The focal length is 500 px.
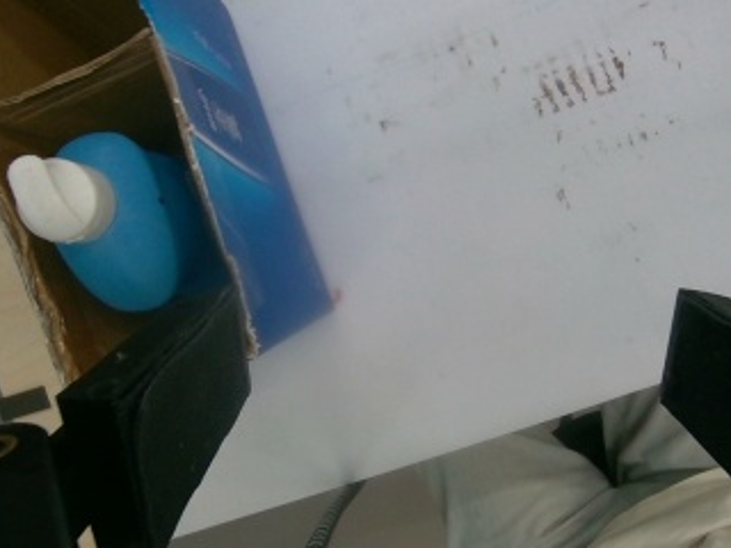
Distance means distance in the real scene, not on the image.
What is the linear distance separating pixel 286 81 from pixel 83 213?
0.743ft

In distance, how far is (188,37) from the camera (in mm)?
265

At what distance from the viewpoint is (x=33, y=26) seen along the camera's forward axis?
0.314m

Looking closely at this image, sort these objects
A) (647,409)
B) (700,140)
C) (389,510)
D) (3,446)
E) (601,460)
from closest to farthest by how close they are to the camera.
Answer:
1. (3,446)
2. (700,140)
3. (647,409)
4. (601,460)
5. (389,510)

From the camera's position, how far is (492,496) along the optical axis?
0.507m

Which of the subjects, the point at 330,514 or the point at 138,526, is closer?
the point at 138,526

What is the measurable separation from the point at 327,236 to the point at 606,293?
0.716 ft

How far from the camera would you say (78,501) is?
6.5 cm

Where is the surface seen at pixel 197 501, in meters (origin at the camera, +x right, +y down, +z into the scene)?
(-0.136, 0.186, 0.415)

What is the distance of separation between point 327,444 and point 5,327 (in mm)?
295

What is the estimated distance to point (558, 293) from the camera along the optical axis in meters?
0.369

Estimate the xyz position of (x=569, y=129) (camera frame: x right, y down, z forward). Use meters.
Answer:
(0.154, -0.109, 0.361)

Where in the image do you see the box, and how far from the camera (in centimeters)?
[250, 195], 28.4 centimeters

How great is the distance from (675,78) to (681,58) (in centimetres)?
1.6

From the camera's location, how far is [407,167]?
378mm

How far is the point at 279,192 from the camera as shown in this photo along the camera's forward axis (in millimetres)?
354

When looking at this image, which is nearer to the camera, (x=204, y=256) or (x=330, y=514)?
(x=204, y=256)

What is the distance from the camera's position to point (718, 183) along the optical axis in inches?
13.78
